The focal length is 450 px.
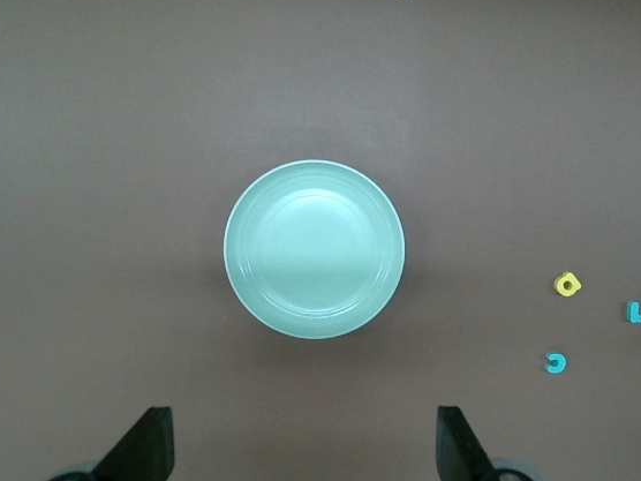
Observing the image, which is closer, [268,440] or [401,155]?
[401,155]

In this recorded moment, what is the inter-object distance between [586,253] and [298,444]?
1.351 feet

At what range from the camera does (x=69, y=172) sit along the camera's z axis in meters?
0.512

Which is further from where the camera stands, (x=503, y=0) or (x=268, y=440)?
(x=268, y=440)

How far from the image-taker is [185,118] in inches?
19.76

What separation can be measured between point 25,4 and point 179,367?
17.12 inches

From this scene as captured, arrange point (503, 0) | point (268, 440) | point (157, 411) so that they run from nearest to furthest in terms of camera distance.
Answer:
point (157, 411) < point (503, 0) < point (268, 440)

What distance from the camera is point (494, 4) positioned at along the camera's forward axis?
481 millimetres

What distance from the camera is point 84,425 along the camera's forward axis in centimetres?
54.4

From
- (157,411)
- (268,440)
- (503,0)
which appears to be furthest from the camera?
(268,440)

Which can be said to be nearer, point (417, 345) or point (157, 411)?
point (157, 411)

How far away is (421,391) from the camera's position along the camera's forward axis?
53.0cm

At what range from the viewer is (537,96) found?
49.0 cm

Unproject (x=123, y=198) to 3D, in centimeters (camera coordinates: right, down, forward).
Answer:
(-22.3, -4.7, 51.3)

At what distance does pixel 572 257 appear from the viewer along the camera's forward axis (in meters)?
0.508

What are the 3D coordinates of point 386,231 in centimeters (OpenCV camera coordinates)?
(7.4, -1.0, 49.7)

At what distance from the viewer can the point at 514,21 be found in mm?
482

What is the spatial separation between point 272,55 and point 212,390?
0.392m

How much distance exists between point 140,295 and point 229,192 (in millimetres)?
162

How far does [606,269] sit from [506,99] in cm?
23.0

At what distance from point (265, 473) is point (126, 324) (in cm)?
24.8

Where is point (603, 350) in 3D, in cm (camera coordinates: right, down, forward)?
(34.0, 13.1, 51.9)

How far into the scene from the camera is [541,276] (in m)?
0.511
